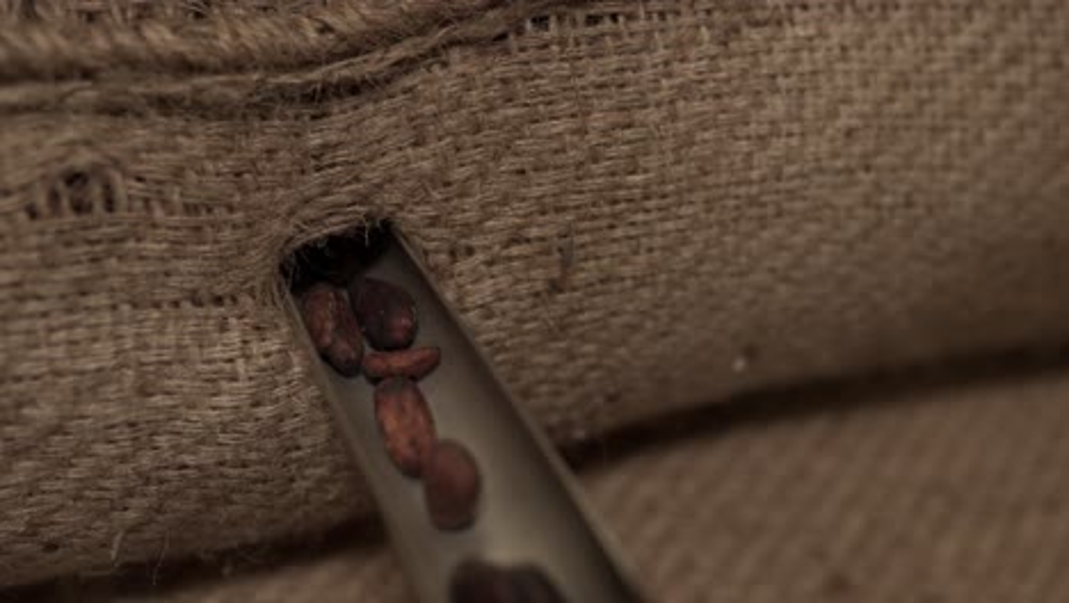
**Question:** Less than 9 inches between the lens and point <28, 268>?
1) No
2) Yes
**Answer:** 1)

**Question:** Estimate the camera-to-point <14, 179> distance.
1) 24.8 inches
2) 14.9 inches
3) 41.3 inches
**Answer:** 2)

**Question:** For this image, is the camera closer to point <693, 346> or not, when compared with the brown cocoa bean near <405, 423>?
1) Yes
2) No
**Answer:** 2)

